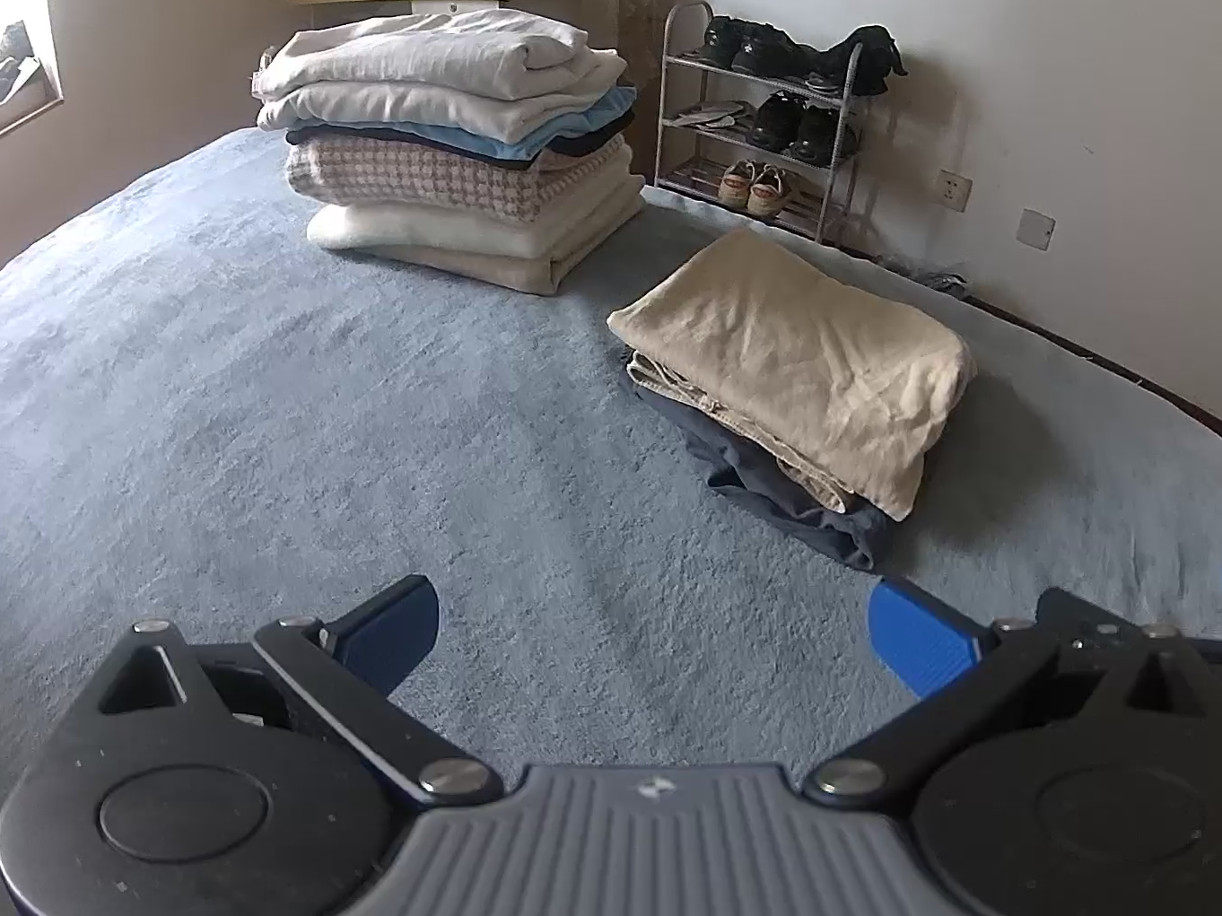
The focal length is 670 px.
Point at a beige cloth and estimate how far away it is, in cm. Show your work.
Position in the image: (844, 380)
Endpoints: (642, 299), (937, 439)
Size in the image = sqrt((937 - 642)^2 + (439 - 299)^2) = 327 px
Real size: about 22.0 cm
Depth = focal length * real size / size in the image = 670 * 22.0 / 327 = 45.1 cm
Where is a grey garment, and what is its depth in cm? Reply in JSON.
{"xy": [745, 474], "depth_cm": 41.3}
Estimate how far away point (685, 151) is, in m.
1.59
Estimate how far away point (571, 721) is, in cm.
30.8
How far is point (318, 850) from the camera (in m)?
0.04
